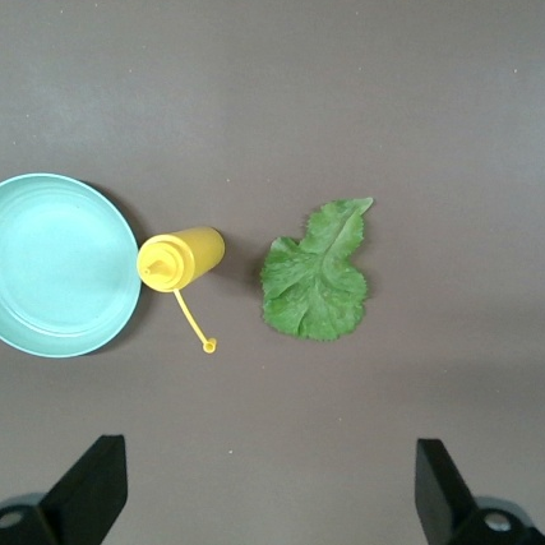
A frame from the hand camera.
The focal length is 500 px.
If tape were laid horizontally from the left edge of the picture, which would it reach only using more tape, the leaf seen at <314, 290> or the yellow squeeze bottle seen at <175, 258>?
the leaf

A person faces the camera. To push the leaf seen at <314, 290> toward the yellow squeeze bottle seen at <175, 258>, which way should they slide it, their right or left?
right

